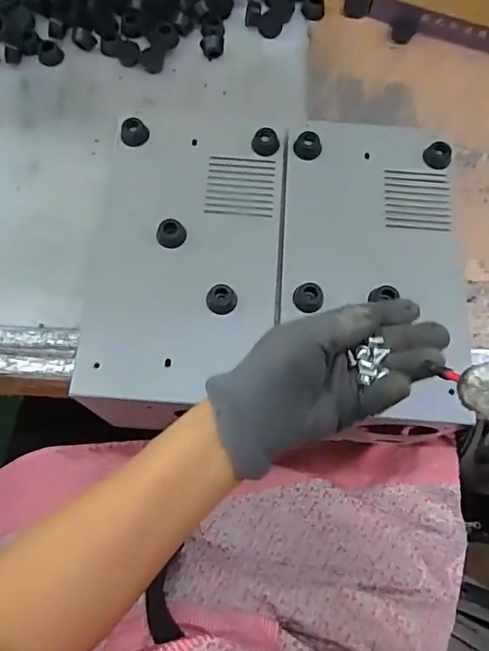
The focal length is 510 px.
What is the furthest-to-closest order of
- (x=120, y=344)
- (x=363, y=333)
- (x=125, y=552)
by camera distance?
(x=120, y=344), (x=363, y=333), (x=125, y=552)

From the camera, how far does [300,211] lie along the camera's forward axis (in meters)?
0.442

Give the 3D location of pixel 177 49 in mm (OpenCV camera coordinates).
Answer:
(-67, -278, 508)

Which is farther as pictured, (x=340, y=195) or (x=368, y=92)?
(x=368, y=92)

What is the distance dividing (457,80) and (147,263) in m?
0.365

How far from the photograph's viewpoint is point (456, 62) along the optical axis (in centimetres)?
51.4

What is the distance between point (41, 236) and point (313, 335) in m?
0.271

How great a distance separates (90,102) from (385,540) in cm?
51.4

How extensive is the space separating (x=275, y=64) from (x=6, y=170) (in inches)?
11.02

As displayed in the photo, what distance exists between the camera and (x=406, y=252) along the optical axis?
439 millimetres

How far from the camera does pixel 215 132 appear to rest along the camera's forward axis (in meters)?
0.472

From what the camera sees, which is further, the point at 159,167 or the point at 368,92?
the point at 368,92

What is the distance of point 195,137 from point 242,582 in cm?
40.0

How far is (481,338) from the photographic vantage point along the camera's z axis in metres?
0.433

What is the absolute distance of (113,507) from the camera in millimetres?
287

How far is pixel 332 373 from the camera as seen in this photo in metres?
0.326

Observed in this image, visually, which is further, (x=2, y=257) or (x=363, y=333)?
(x=2, y=257)

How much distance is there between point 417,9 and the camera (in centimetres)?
49.9

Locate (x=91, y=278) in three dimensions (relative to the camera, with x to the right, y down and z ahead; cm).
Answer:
(-12.9, -3.9, 42.4)

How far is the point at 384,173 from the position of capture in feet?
1.489

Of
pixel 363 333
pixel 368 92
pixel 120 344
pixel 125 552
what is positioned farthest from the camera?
pixel 368 92

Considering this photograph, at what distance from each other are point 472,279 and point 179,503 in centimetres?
31.9

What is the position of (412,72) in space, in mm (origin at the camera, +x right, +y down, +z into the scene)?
(169, -254, 509)
